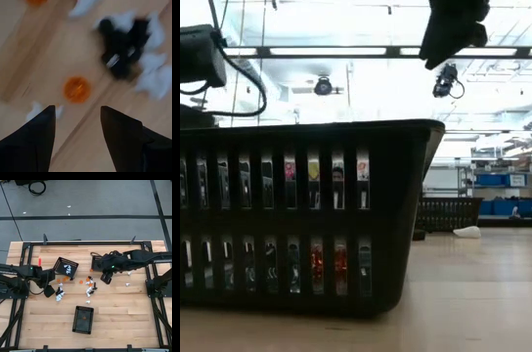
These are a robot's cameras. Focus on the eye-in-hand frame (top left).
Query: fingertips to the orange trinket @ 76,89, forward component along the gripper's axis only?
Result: About 3.1 centimetres.
